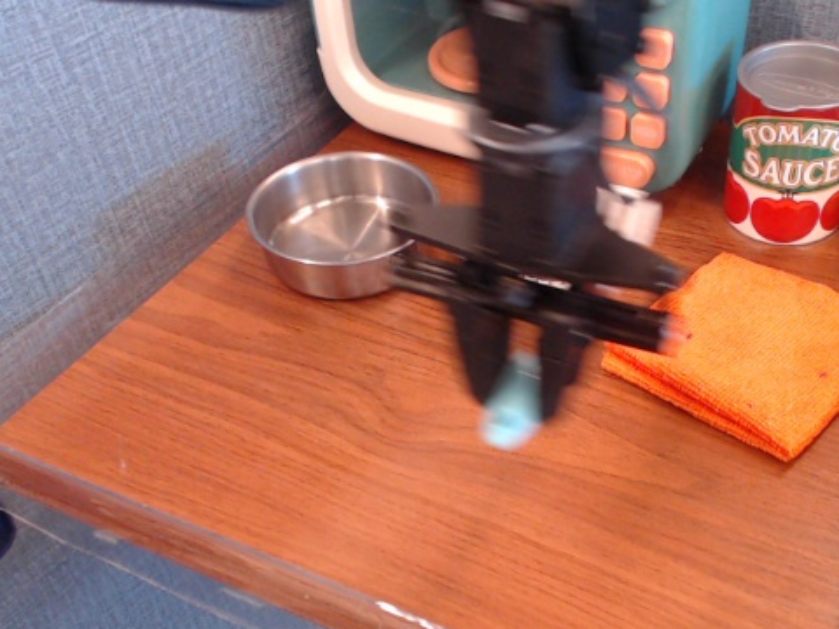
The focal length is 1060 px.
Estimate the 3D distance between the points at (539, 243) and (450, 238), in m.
0.034
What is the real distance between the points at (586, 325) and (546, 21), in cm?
9.6
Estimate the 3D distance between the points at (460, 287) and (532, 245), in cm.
3.4
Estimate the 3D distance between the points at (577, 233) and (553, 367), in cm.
4.7
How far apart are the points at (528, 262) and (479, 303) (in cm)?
2.5
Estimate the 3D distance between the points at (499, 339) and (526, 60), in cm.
11.0
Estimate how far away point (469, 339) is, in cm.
36.2
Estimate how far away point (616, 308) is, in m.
0.351
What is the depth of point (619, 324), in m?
0.347
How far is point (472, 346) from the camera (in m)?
0.364
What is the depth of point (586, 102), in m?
0.308
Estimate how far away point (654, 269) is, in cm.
33.7
